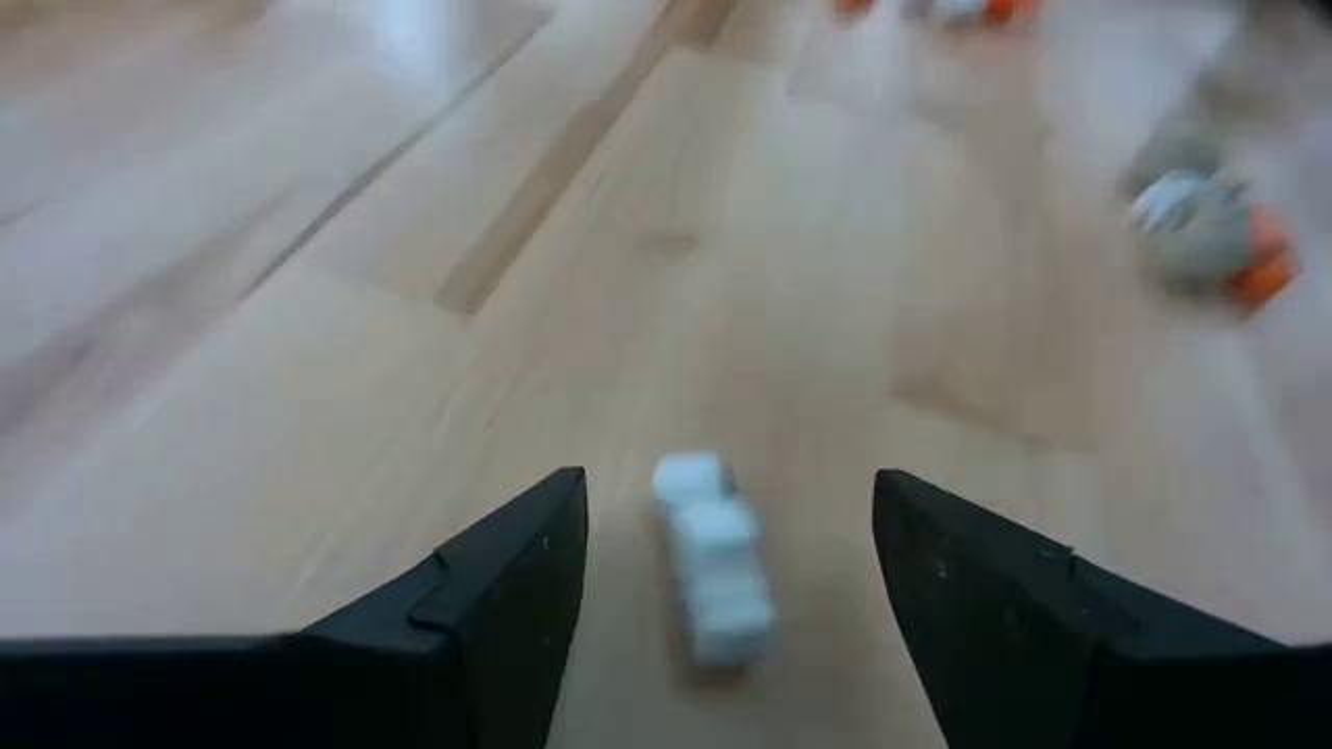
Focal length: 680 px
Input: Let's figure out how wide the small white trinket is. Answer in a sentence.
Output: To grasp the small white trinket, the gripper must open about 1.4 cm.
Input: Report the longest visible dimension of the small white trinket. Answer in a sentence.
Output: Along its longest axis, the small white trinket measures 3.5 cm.
